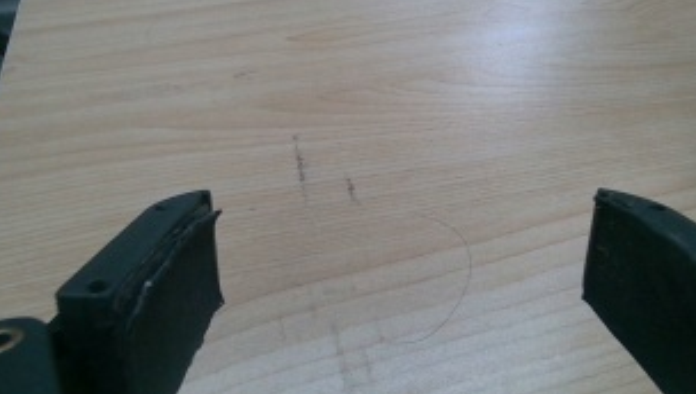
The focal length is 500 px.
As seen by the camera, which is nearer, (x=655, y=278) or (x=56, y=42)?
(x=655, y=278)

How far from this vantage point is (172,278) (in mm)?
79

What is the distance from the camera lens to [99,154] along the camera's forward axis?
23.7 centimetres

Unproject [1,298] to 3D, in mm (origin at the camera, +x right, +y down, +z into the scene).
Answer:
(-134, 39, 192)

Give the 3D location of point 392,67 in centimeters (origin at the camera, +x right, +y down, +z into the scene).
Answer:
(2.5, -7.3, 27.8)

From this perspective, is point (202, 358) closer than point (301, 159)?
Yes

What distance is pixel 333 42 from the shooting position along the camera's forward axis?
0.959ft

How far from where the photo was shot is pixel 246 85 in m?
0.27

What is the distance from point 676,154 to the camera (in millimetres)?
240

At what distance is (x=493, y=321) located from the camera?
18.8cm

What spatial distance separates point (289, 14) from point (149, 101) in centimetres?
10.5

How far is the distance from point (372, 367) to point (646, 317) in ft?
0.36

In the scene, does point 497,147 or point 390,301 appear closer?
point 390,301

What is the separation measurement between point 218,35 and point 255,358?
198 millimetres

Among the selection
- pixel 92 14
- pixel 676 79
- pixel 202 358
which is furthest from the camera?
pixel 92 14

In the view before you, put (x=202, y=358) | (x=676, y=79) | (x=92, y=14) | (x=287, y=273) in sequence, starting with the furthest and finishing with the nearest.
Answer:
(x=92, y=14), (x=676, y=79), (x=287, y=273), (x=202, y=358)

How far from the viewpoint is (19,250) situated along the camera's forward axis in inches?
8.08

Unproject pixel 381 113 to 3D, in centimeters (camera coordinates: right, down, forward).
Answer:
(1.7, -4.3, 25.6)

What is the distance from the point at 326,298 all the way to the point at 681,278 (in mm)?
134

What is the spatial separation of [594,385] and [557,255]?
0.173 ft

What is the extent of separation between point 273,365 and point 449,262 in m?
0.08

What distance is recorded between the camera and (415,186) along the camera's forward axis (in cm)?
22.7

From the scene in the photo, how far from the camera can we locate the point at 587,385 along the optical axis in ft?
0.57
